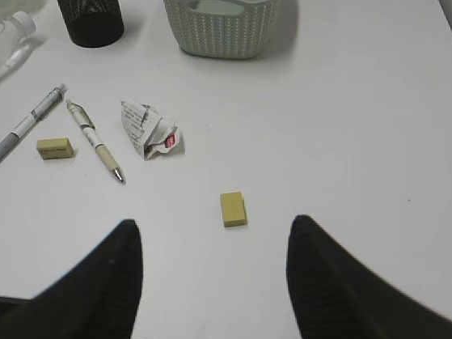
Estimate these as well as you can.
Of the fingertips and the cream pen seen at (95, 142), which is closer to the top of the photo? The cream pen seen at (95, 142).
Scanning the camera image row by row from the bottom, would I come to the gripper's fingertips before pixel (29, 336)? No.
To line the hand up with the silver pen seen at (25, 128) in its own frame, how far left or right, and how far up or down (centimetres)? 21.1 centimetres left, 7.7 centimetres down.
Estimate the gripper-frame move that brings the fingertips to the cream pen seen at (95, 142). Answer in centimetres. 12.7 centimetres left, 8.5 centimetres down, 31.2 centimetres forward.
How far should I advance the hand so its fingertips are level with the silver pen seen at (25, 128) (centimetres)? 33.8 centimetres.
